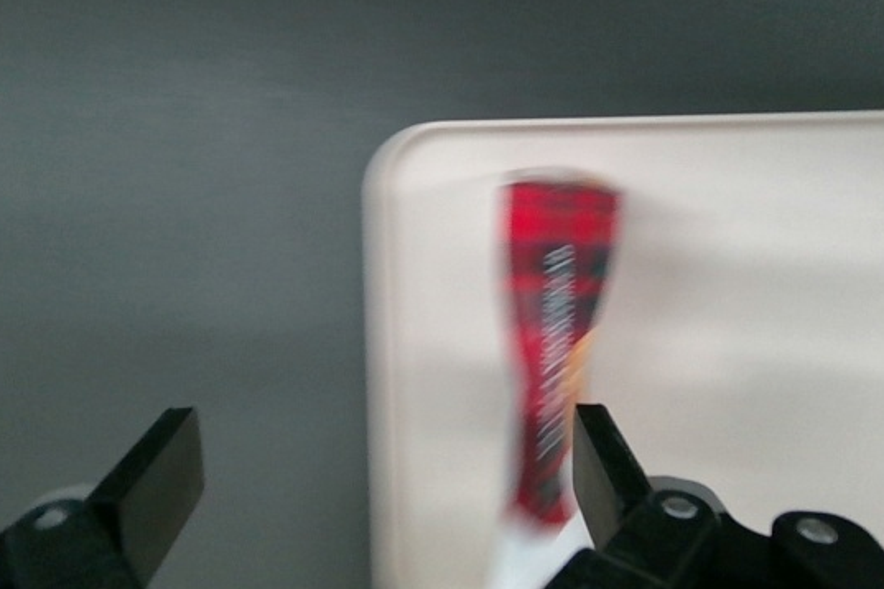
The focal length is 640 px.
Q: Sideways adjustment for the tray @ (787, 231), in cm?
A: right: 19.0 cm
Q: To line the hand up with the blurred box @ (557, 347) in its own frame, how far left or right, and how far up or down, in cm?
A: right: 6.9 cm, then down: 2.8 cm
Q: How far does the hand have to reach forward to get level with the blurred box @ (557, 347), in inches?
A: approximately 4.4 in
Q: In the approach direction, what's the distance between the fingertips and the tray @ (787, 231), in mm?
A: approximately 153 mm
